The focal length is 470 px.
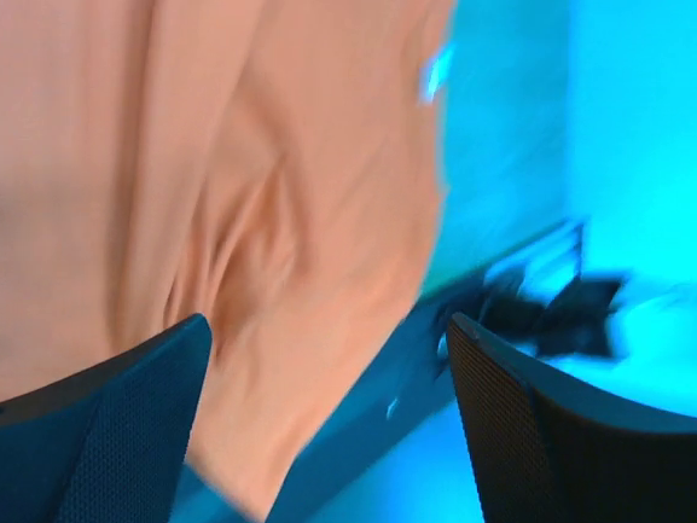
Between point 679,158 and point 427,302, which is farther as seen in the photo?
point 679,158

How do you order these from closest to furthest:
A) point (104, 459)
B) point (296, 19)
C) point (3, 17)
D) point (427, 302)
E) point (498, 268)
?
point (104, 459) < point (3, 17) < point (296, 19) < point (427, 302) < point (498, 268)

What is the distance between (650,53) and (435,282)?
457 mm

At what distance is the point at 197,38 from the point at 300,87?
75 mm

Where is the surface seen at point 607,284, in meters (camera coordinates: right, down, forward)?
(0.258, 0.023, 0.470)

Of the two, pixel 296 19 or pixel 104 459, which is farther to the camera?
pixel 296 19

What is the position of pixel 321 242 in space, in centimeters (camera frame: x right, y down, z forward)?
(-1.9, -1.4, 34.3)

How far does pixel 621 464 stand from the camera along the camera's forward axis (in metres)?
0.056

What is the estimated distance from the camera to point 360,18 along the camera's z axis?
13.50 inches

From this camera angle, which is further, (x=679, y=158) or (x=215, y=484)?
(x=679, y=158)

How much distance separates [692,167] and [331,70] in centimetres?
56.0

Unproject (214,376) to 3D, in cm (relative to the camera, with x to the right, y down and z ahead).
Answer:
(-8.3, 7.1, 29.1)

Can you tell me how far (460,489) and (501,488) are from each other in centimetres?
51.2

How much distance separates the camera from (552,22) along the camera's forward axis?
0.577 metres

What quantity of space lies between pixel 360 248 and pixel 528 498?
0.295 m

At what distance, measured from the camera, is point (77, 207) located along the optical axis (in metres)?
0.224

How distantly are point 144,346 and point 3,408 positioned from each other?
3.9 cm

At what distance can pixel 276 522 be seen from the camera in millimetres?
343

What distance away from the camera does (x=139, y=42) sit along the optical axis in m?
0.234

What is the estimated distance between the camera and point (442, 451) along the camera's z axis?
1.669ft

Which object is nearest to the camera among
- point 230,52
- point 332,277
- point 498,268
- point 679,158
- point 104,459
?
point 104,459

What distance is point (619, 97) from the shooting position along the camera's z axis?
0.655m

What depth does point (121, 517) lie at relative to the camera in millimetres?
93
